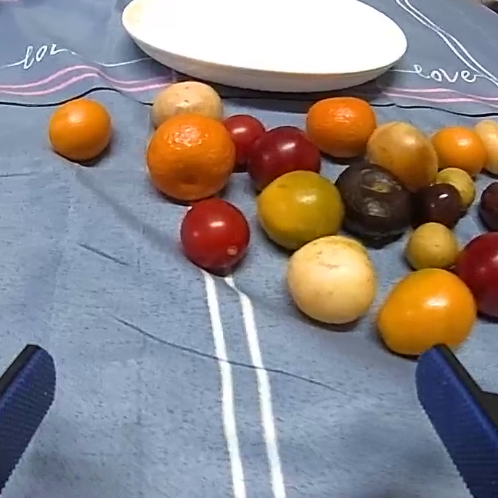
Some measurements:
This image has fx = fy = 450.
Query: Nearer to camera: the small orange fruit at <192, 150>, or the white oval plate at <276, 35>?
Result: Looking at the small orange fruit at <192, 150> and the white oval plate at <276, 35>, the camera sits closer to the small orange fruit.
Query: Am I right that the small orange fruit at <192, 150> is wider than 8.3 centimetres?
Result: No
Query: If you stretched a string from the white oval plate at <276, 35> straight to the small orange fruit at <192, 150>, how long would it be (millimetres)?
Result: The distance from the white oval plate at <276, 35> to the small orange fruit at <192, 150> is 242 millimetres.
